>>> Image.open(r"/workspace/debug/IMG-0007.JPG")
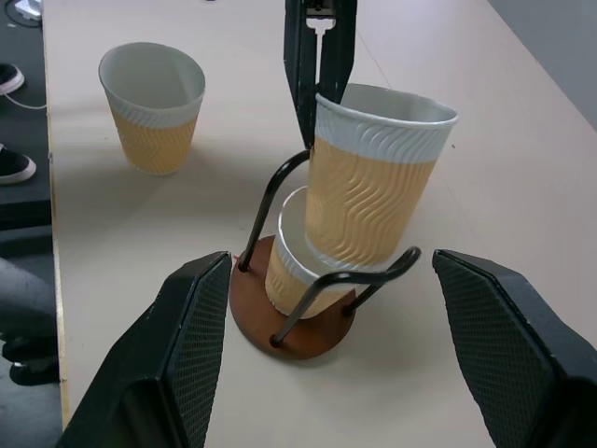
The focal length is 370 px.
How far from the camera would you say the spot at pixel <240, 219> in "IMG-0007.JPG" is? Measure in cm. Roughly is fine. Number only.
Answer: 33
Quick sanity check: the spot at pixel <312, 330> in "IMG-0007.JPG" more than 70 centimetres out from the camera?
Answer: no
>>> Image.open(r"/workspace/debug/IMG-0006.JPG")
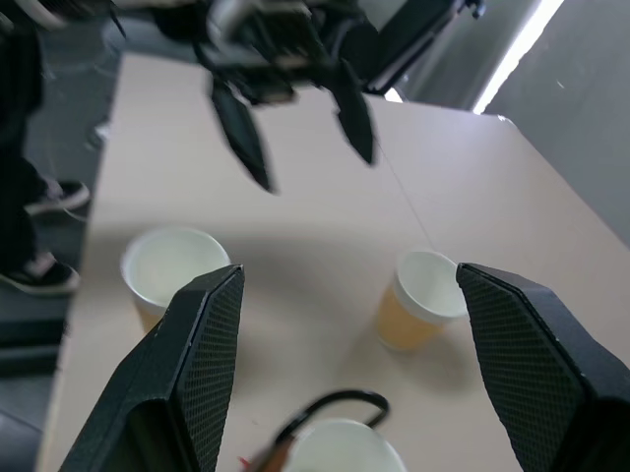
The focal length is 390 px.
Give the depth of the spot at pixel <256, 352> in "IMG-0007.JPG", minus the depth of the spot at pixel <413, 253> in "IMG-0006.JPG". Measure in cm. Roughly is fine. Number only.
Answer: -9
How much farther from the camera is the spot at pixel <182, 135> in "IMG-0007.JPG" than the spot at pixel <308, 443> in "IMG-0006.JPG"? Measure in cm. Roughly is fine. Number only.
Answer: 8
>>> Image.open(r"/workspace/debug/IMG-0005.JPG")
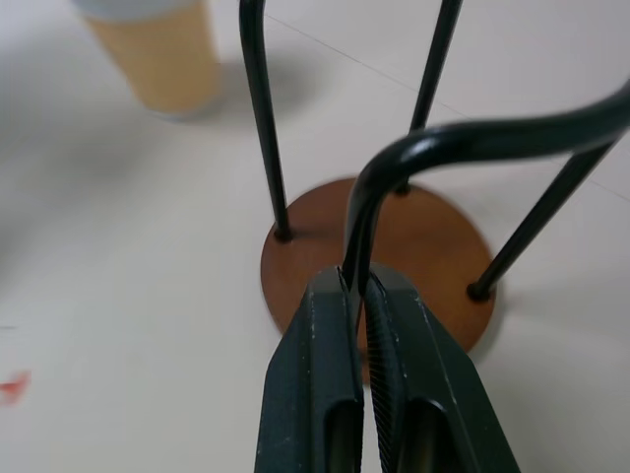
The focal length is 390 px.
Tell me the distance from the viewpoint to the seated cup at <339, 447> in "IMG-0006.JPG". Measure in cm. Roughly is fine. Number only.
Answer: 22
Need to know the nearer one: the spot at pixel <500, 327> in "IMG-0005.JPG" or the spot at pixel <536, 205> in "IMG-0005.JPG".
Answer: spot at pixel <536, 205> in "IMG-0005.JPG"
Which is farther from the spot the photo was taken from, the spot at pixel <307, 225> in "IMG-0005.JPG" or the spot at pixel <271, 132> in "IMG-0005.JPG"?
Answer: spot at pixel <307, 225> in "IMG-0005.JPG"
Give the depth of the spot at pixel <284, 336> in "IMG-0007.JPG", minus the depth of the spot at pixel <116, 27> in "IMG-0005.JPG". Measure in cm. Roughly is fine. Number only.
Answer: 6
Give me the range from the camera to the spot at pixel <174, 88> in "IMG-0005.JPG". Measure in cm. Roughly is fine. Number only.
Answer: 24
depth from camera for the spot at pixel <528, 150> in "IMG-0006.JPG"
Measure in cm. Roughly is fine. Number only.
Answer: 79
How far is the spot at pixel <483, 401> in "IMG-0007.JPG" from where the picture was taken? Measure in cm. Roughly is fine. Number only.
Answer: 8
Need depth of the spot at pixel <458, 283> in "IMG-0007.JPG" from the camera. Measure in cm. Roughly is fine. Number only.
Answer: 9
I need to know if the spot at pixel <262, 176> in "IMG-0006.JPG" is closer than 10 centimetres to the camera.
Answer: no
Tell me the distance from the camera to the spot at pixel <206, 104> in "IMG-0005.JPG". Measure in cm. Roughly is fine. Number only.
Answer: 26
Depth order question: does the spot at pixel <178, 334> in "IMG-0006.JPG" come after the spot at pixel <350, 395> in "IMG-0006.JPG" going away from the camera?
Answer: no
